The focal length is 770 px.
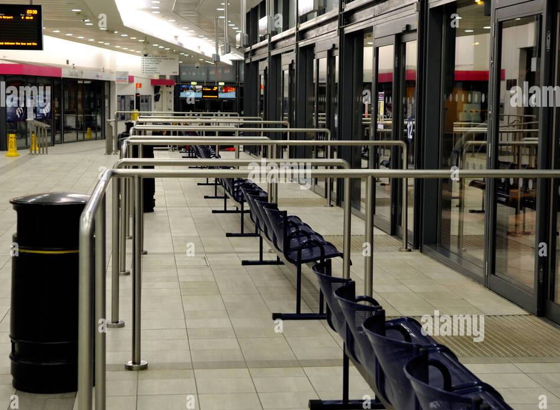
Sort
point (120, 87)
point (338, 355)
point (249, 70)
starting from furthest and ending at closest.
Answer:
1. point (120, 87)
2. point (249, 70)
3. point (338, 355)

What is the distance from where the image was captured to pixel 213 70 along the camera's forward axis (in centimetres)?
3068

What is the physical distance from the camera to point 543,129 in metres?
5.26

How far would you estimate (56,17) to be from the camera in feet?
66.3

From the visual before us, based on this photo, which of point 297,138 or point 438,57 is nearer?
point 438,57

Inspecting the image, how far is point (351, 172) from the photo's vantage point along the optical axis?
4.44 m

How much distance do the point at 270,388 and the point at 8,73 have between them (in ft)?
69.0

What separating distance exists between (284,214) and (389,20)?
13.0 ft

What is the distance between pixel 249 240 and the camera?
8306 millimetres

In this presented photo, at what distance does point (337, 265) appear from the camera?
7.20 meters

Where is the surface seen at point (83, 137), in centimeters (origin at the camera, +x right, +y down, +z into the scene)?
(-788, -270, 3078)

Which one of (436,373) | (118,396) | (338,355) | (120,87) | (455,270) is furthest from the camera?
(120,87)

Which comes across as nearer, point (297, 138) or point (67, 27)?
point (297, 138)

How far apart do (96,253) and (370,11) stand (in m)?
7.07

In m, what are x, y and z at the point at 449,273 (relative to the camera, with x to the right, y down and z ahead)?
(1.49, 0.60, 6.77)

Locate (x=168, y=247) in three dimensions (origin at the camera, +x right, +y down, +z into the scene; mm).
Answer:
(-1123, 433, 7775)

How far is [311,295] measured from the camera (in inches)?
232

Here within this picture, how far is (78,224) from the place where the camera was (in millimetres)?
3851

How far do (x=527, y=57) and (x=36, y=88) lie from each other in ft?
70.9

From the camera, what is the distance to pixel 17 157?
1983cm

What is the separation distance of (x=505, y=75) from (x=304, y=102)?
8.32 metres

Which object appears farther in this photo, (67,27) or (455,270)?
(67,27)

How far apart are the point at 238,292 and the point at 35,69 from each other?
2010 centimetres
